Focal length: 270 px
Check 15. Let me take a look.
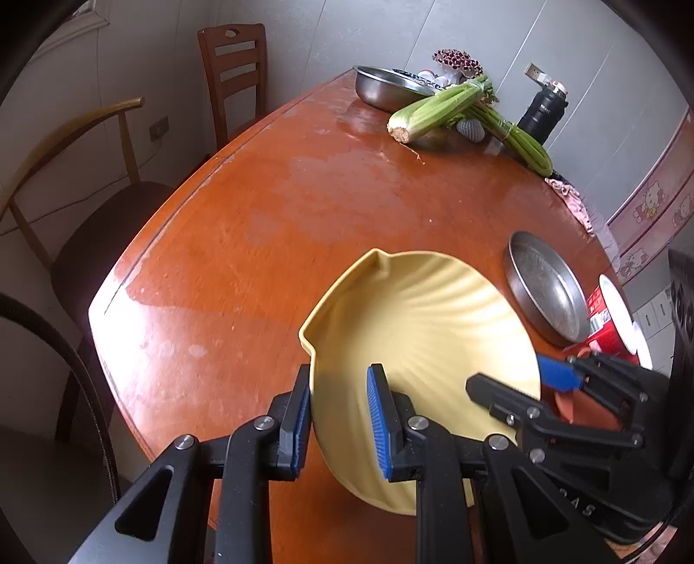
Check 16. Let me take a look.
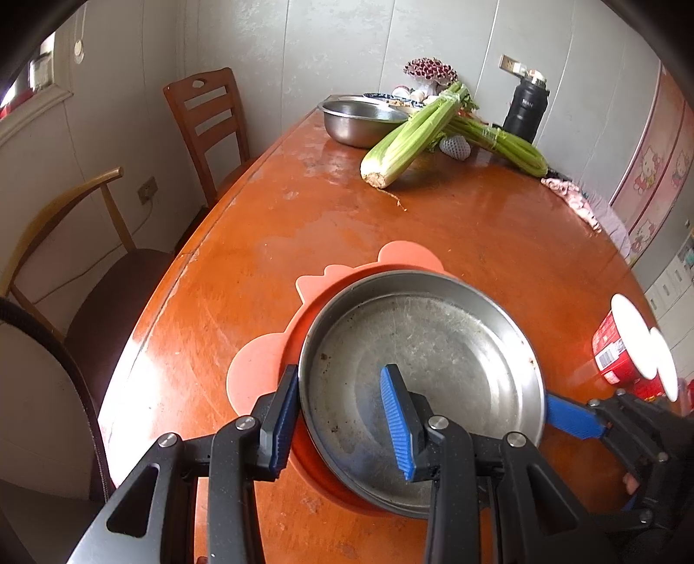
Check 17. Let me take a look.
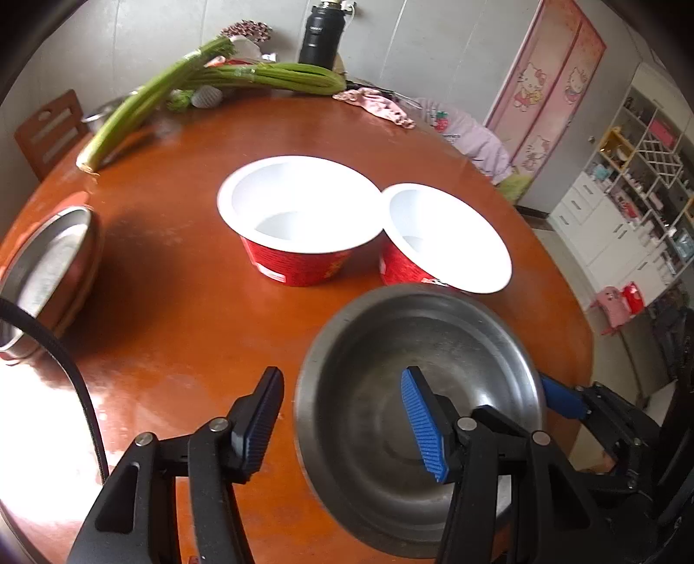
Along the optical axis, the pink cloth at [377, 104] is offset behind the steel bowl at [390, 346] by 30.5 centimetres.
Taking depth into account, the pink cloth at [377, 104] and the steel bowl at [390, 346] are 55.4 centimetres apart.
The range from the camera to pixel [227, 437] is 7.0 centimetres.
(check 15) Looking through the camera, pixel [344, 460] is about 10.2 centimetres away.
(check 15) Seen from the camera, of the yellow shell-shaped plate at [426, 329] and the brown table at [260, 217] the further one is the brown table.
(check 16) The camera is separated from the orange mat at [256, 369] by 13.0 centimetres.
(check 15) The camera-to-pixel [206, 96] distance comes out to 84.2 centimetres.
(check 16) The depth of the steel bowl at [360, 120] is 34.0 centimetres.
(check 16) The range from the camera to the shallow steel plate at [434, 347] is 14.6 centimetres.
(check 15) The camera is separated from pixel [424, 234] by 21.6 centimetres.
